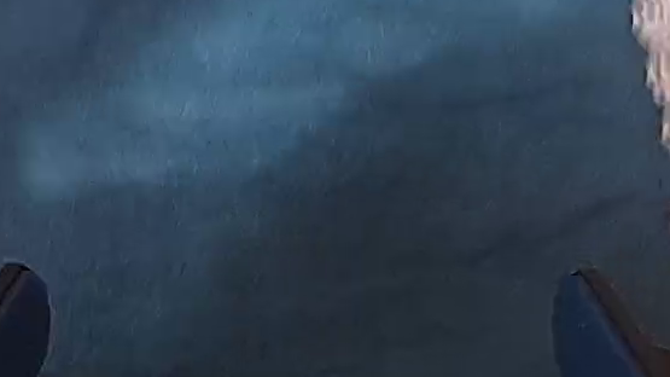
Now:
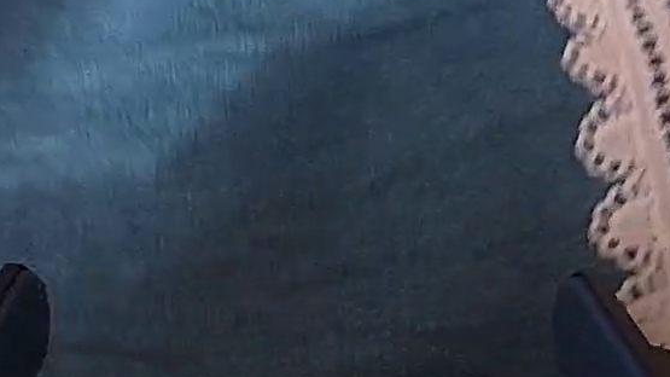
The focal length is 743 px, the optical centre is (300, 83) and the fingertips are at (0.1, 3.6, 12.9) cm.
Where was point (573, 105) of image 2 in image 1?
[668, 182]
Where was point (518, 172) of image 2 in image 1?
[614, 240]
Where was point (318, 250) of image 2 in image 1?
[413, 302]
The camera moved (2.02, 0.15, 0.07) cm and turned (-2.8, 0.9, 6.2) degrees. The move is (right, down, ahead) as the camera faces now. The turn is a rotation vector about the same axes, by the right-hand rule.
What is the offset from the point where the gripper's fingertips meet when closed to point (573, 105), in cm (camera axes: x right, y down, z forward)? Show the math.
Same point in image 1: (668, 182)
Lens distortion: too large to triangulate
Estimated depth ≈ 14.4 cm
Right of the camera ≈ 5.6 cm
Down from the camera ≈ 0.4 cm
Offset = (right, down, depth) - fingertips = (5.6, 0.4, 14.4) - (0.1, 3.6, 12.9) = (5.5, -3.2, 1.5) cm
If I closed now, would that point be between the fingertips? no
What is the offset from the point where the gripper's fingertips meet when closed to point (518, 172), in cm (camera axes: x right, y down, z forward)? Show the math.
Same point in image 1: (614, 240)
Lens distortion: too large to triangulate
Estimated depth ≈ 13.9 cm
Right of the camera = (x - centre x) · depth / focal length = (518 - 300) · 13.9 / 743 = 4.1 cm
Down from the camera = (y - centre y) · depth / focal length = (172 - 83) · 13.9 / 743 = 1.7 cm
Offset = (right, down, depth) - fingertips = (4.1, 1.7, 13.9) - (0.1, 3.6, 12.9) = (4.0, -1.9, 1.0) cm
If I closed now, would that point be between the fingertips? maybe
